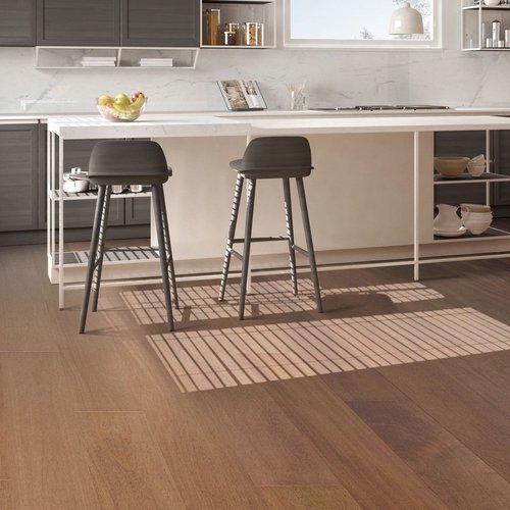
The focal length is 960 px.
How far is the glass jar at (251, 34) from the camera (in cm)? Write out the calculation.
Endpoints: (253, 22), (253, 46)
True size ≈ 18.5 cm
Apparent size = 46 − 22 = 24 px
Distance from the camera = focal length × true size ÷ apparent size = 960 × 18.5 ÷ 24 = 740.0 cm
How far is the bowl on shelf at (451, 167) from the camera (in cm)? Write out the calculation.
Endpoints: (433, 166), (467, 166)
True size ≈ 20.3 cm
Apparent size = 467 − 433 = 34 px
Distance from the camera = focal length × true size ÷ apparent size = 960 × 20.3 ÷ 34 = 573.2 cm
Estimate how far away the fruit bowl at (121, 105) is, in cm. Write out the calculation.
Endpoints: (97, 106), (146, 103)
True size ≈ 24.4 cm
Apparent size = √((146 − 97)² + (106 − 103)²) = 49 px
Distance from the camera = focal length × true size ÷ apparent size = 960 × 24.4 ÷ 49 = 478.0 cm
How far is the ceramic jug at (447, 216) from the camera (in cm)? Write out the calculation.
Endpoints: (433, 223), (462, 223)
True size ≈ 17.6 cm
Apparent size = 462 − 433 = 29 px
Distance from the camera = focal length × true size ÷ apparent size = 960 × 17.6 ÷ 29 = 582.6 cm
